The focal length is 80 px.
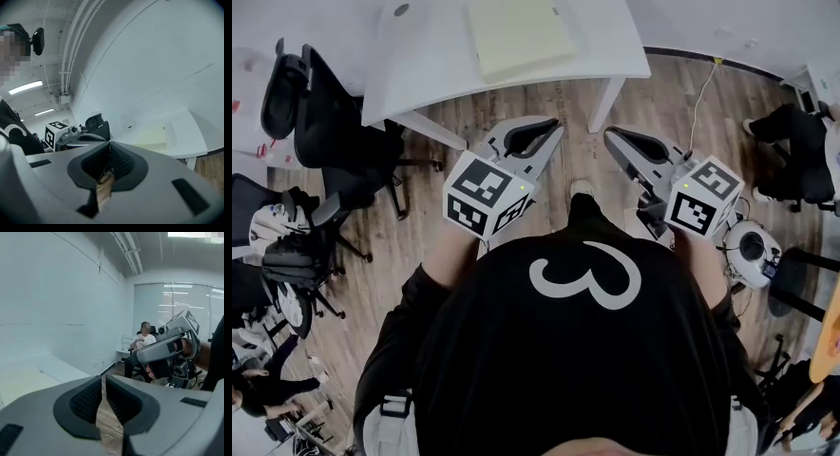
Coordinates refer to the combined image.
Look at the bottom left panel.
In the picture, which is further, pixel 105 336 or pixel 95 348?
pixel 105 336

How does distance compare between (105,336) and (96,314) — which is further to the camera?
(105,336)

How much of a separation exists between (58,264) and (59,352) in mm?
981

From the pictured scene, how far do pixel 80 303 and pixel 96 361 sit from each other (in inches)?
40.28

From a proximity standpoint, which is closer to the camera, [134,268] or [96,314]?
[96,314]

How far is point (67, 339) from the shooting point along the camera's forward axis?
89.1cm

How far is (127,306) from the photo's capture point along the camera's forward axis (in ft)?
7.412

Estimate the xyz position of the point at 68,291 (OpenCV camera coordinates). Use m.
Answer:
(-0.492, -0.597, 0.760)

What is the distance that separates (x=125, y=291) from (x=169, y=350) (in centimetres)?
259.1

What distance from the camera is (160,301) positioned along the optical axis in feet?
6.251

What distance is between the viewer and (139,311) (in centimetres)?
219.0

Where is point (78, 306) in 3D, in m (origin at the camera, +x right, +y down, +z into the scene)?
(-0.425, -0.476, 0.936)

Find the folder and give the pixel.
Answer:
(22, 384)

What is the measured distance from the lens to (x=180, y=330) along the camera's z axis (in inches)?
6.00

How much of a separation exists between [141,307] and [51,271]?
217.0 cm

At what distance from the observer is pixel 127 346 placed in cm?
246.5

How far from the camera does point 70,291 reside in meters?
0.786

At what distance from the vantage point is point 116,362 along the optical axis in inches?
92.43
